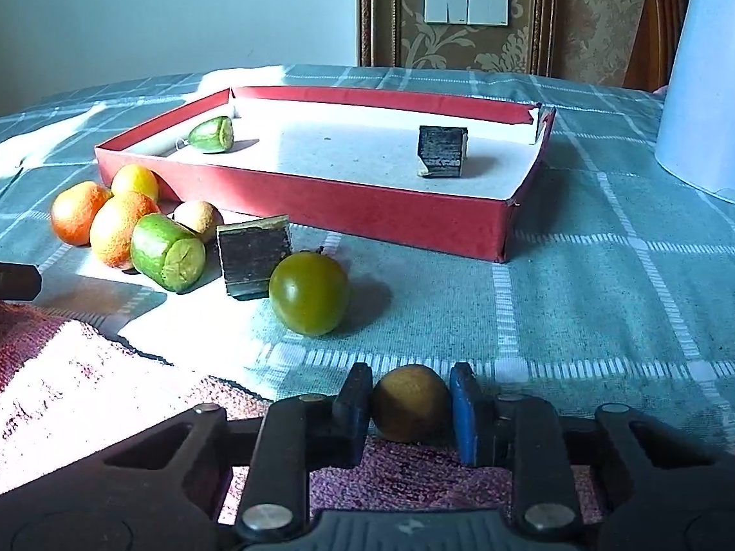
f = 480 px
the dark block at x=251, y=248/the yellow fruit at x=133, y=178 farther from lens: The yellow fruit
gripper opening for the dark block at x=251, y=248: 1.2 inches
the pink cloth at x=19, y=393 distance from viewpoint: 5.3 inches
